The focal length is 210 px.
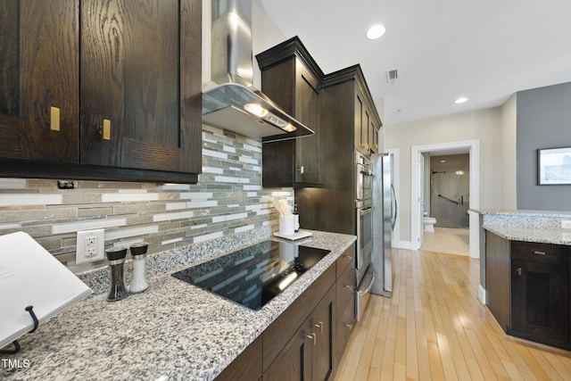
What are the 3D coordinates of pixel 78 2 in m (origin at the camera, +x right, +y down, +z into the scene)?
(-0.52, -0.47, 0.53)

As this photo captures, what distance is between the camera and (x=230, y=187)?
1.36 m

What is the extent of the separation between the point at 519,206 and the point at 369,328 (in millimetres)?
3101

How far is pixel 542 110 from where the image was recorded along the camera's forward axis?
9.80 feet

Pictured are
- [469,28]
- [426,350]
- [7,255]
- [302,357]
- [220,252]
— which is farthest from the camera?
[469,28]

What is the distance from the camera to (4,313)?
1.49 ft

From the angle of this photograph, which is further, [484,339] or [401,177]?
[401,177]

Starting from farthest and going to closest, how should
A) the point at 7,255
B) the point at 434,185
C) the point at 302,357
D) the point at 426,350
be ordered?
the point at 434,185, the point at 426,350, the point at 302,357, the point at 7,255

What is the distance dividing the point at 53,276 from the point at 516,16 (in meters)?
3.34

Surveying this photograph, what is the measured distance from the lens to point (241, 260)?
1.17 metres

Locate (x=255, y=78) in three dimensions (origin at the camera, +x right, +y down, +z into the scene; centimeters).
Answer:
(-23, -86, 161)

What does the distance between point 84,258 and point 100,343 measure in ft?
1.19

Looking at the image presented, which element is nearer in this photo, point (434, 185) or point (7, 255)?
point (7, 255)

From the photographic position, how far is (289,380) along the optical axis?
81 cm

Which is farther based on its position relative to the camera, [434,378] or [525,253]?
[525,253]

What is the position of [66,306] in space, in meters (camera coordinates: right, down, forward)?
(-0.57, 0.30, 0.54)

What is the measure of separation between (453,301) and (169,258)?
288 centimetres

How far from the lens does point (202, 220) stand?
1175 mm

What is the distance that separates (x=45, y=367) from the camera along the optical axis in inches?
17.7

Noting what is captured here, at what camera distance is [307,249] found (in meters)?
1.37

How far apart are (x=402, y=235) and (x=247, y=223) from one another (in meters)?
3.97

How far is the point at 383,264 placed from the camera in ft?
8.02

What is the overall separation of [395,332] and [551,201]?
3.15 meters
